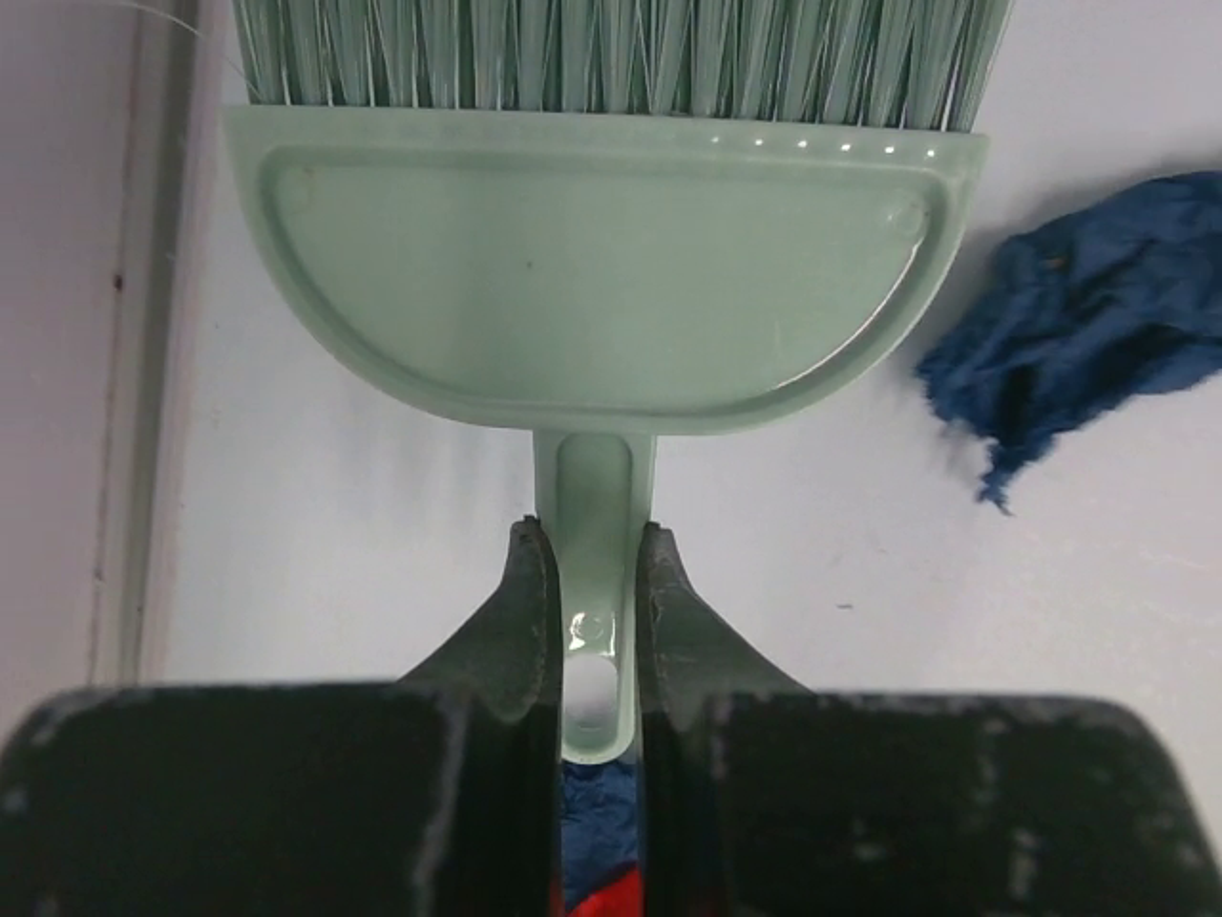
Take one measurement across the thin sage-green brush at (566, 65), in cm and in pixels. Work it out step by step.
Real span ~ 9.8 cm
Edge pixels: (245, 65), (990, 65)
Apparent span = 990 - 245 = 745 px
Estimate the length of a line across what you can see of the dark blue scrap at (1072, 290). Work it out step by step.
Real span ~ 5.3 cm
Edge pixels: (1035, 232), (1139, 395)
Apparent span = sqrt((1139 - 1035)**2 + (395 - 232)**2) = 193 px
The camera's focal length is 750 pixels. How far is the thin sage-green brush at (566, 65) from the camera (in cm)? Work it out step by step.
Depth = focal length * real span / apparent span = 750 * 9.8 / 745 = 9.9 cm
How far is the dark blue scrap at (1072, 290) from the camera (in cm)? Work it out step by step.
Depth = focal length * real span / apparent span = 750 * 5.3 / 193 = 20.6 cm
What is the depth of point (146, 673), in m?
0.248
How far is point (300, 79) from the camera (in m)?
0.099
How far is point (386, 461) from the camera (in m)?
0.224
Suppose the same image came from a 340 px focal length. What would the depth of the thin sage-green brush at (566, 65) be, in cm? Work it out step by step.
Depth = focal length * real span / apparent span = 340 * 9.8 / 745 = 4.5 cm
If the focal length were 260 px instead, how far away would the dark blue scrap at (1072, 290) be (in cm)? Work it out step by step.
Depth = focal length * real span / apparent span = 260 * 5.3 / 193 = 7.1 cm
